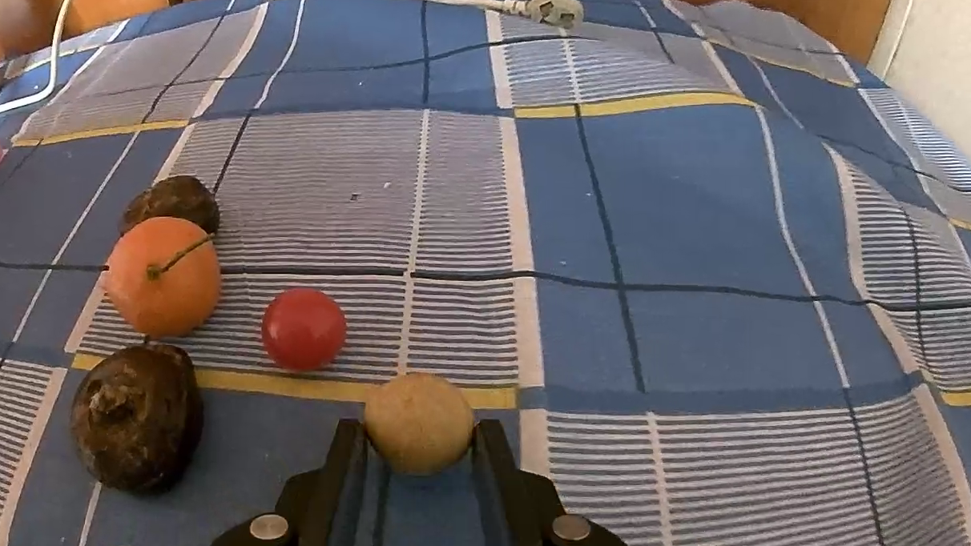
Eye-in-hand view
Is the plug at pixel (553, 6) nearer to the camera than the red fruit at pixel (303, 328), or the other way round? The red fruit
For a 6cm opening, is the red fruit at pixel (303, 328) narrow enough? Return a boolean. True
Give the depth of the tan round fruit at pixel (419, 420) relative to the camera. ~11.2cm
